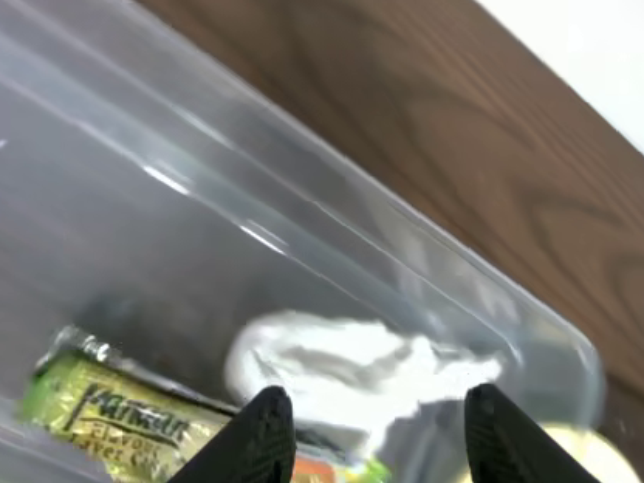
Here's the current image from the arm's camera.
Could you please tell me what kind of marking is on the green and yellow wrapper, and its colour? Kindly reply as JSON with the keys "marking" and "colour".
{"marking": "printed lettering", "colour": "dark"}
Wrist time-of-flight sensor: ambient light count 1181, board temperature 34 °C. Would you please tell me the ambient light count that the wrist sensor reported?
The wrist sensor reported an ambient light count of 1181.
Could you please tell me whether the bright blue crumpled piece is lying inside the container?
It's inside, but white, not blue.
Tell me how far it is between the scrap @ (338, 359) and pixel (432, 310). (Unit: cm)
roughly 7.9cm
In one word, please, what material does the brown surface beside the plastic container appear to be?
Wood
What's nearer the camera in this picture, pixel (276, 129) or the scrap @ (338, 359)?
the scrap @ (338, 359)
What's the camera's distance to the wrapper @ (140, 415)? (Unit: cm)
roughly 20.0cm
What is the distance between the camera and pixel (485, 441)? (Unit: cm)
roughly 7.9cm
